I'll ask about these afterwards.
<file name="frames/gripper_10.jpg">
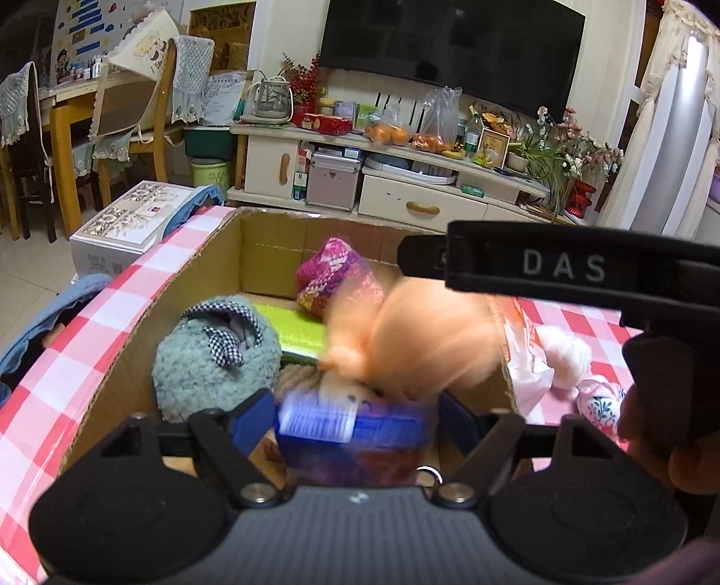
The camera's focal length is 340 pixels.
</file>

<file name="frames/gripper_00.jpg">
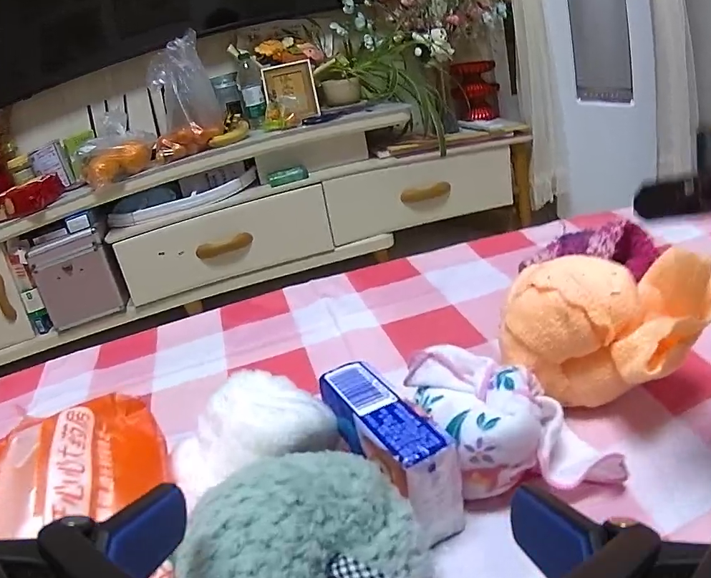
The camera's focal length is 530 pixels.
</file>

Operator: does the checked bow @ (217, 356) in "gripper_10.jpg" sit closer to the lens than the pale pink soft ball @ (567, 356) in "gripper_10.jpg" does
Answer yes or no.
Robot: Yes
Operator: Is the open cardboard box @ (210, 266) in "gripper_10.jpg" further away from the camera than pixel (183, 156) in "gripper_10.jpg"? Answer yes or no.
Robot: No
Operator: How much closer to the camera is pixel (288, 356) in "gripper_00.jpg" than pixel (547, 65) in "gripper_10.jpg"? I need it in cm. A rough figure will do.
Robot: 72 cm
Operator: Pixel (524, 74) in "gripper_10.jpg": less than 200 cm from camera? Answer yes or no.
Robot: Yes
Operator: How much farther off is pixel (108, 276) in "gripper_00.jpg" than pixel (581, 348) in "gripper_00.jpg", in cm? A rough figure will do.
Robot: 101 cm
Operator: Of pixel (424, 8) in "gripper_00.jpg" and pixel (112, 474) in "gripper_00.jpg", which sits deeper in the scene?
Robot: Pixel (424, 8) in "gripper_00.jpg"
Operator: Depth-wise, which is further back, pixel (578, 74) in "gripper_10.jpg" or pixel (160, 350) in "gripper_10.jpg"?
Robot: Pixel (578, 74) in "gripper_10.jpg"
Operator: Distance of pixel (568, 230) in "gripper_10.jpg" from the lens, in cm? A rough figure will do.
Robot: 7 cm
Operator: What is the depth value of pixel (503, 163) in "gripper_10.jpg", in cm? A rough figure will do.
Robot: 130 cm
